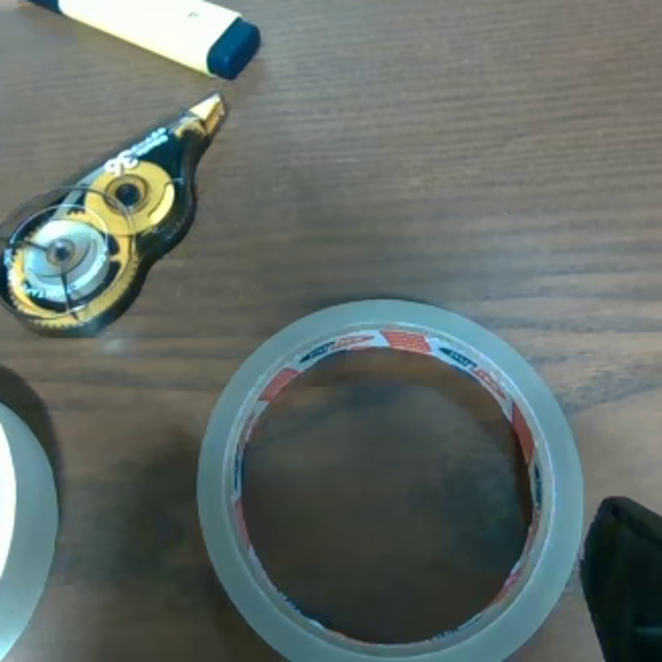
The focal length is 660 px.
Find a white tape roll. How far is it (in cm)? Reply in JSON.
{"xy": [377, 324], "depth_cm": 18.0}
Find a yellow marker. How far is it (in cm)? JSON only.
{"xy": [171, 23], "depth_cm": 24.3}
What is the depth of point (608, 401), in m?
0.174
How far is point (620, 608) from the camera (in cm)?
8.6
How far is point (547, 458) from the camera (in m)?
0.157
